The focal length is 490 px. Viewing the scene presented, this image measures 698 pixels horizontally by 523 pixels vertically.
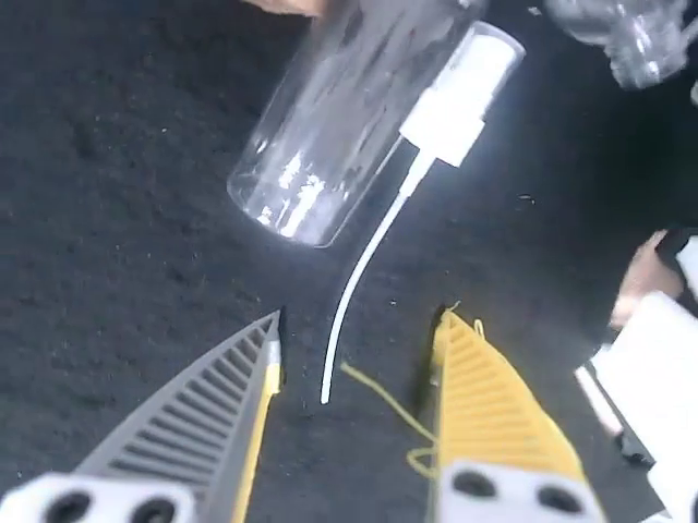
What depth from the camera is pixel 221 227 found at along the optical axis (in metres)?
0.203

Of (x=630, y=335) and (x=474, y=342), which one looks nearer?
(x=474, y=342)

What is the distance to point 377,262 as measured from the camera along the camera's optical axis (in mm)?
205

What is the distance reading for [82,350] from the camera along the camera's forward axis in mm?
229

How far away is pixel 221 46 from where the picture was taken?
0.176 meters

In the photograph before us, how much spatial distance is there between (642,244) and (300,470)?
186mm

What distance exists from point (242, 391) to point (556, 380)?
17.0cm

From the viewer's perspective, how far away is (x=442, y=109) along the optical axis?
0.168 m

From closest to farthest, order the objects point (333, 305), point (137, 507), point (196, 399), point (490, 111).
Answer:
point (137, 507)
point (196, 399)
point (490, 111)
point (333, 305)

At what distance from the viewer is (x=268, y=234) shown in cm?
20.3

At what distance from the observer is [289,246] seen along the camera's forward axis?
0.671ft

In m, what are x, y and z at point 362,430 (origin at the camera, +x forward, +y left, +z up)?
(0.239, -0.013, -0.085)

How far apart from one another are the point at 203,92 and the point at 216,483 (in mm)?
144

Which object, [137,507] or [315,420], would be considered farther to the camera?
[315,420]

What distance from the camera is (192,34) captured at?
175mm

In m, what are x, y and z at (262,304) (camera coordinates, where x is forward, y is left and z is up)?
(0.215, 0.032, -0.022)

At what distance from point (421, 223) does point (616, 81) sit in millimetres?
83

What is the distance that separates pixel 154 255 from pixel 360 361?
101 millimetres

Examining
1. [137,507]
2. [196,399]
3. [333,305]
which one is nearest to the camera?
[137,507]

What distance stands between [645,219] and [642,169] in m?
0.020

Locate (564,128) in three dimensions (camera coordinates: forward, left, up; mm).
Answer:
(179, -82, 45)

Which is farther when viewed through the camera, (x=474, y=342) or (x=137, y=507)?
(x=474, y=342)

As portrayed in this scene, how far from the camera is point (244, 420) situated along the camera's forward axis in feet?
0.316
